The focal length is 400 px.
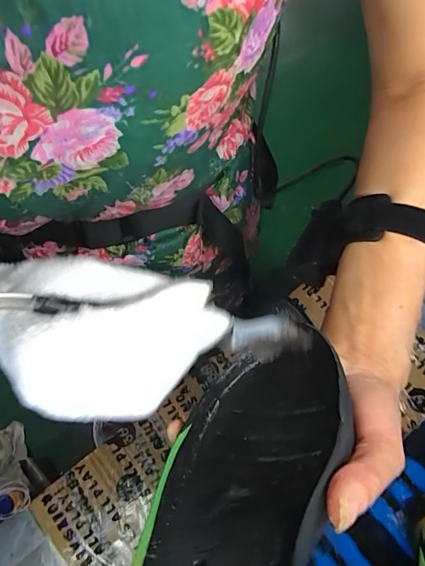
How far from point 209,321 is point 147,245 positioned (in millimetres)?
149

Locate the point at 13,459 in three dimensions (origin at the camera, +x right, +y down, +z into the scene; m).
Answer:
(-0.297, 0.263, 0.550)

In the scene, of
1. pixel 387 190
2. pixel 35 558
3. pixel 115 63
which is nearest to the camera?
pixel 115 63

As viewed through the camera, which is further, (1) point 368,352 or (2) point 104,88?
(1) point 368,352

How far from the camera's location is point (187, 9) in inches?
6.39

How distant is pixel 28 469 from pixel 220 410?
18.14 inches

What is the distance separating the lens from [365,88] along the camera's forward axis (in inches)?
16.52

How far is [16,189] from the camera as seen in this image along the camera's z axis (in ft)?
0.68

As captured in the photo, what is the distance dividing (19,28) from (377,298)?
0.779ft

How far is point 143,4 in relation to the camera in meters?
0.15

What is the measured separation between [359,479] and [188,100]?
0.624 ft

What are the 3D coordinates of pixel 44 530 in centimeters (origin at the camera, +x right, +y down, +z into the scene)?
(-21.4, 31.5, 46.6)

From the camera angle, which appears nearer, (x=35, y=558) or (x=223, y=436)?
(x=223, y=436)

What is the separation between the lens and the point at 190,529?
18.2cm

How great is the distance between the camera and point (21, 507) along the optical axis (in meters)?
0.47

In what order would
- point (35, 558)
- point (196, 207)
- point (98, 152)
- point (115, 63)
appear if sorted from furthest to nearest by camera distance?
point (35, 558)
point (196, 207)
point (98, 152)
point (115, 63)

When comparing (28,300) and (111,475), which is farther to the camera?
(111,475)

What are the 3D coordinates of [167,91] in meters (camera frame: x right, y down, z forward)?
(-0.021, -0.087, 0.187)

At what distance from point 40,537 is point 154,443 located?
18.3 centimetres

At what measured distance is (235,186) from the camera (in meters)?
0.39

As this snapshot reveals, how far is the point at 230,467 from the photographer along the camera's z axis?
0.21 m

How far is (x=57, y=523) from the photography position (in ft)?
1.54

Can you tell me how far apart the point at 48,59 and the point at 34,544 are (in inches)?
21.28
